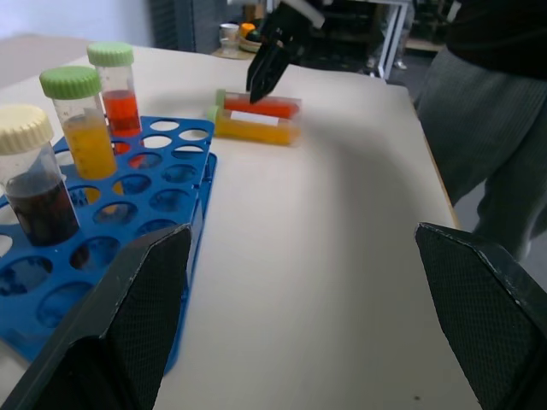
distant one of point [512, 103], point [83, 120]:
Point [512, 103]
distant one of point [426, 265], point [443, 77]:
Point [443, 77]
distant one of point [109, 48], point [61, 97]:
Point [109, 48]
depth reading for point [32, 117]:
0.170 m
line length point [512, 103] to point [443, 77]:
0.125 m
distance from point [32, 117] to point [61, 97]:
0.054 m
